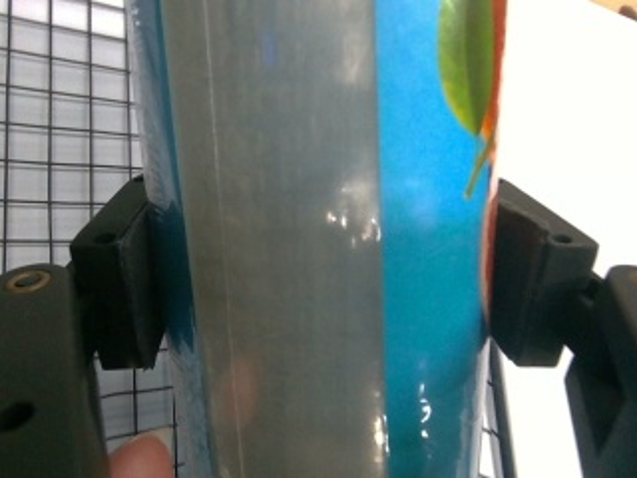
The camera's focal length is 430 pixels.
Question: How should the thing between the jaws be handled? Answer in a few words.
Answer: Grip it gently but securely.

Question: Which has the lower depth value, the surface at (x=42, y=122) or the surface at (x=108, y=333)?
Answer: surface at (x=108, y=333)

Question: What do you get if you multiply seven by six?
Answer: Seven multiplied by six is 42.

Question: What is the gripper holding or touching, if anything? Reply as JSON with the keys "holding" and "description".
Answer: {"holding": true, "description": "a shiny blue and grey package with a green leaf printed on it"}

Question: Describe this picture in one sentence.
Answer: A close-up shows a shiny blue and grey package with a leaf design between two black gripper jaws, with a dark wire grid and a white surface behind it.

